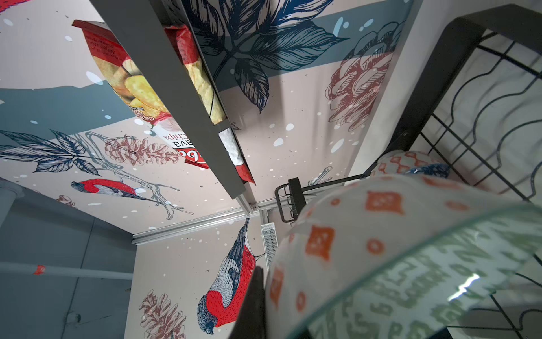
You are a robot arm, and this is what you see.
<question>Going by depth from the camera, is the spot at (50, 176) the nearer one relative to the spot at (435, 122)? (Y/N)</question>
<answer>N.</answer>
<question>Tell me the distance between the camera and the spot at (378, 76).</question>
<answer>0.43 m from the camera.</answer>
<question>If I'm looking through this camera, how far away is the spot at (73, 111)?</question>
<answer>The spot at (73, 111) sits about 0.38 m away.</answer>
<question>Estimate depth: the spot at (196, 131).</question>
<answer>Somewhere near 0.24 m.</answer>
